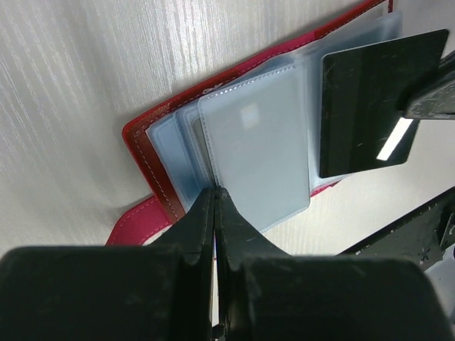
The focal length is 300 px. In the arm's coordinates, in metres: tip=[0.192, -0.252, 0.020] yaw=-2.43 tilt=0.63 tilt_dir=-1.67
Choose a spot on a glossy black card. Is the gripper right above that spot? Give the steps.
Glossy black card: pixel (366, 135)
Going straight down, the gripper lands at: (205, 185)
Error right in the picture ≈ 0.088 m
Error up in the picture ≈ 0.019 m
Picture right, in the arm's axes = (cos(yaw), sin(yaw)) = (cos(-2.43), sin(-2.43)) = (-0.757, -0.653)
Picture up, in the arm's axes = (-sin(yaw), cos(yaw)) = (0.653, -0.757)
Move = error right · picture right + error up · picture up = 0.088 · (-0.757, -0.653) + 0.019 · (0.653, -0.757) = (-0.054, -0.072) m
Target = tip + move = (0.192, -0.252) + (-0.054, -0.072) = (0.138, -0.324) m
Distance to move = √((-0.054)² + (-0.072)²) = 0.090 m
Lined up (within 0.02 m)? 0.090 ≥ 0.02, so no
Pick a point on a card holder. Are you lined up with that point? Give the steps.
Card holder: pixel (254, 118)
Going straight down, the gripper lands at: (205, 185)
Error right in the picture ≈ 0.018 m
Error up in the picture ≈ 0.038 m
Picture right, in the arm's axes = (cos(yaw), sin(yaw)) = (cos(-2.43), sin(-2.43)) = (-0.757, -0.653)
Picture up, in the arm's axes = (-sin(yaw), cos(yaw)) = (0.653, -0.757)
Move = error right · picture right + error up · picture up = 0.018 · (-0.757, -0.653) + 0.038 · (0.653, -0.757) = (0.011, -0.041) m
Target = tip + move = (0.192, -0.252) + (0.011, -0.041) = (0.203, -0.293) m
Distance to move = √(0.011² + (-0.041)²) = 0.042 m
Lined up (within 0.02 m)? 0.042 ≥ 0.02, so no
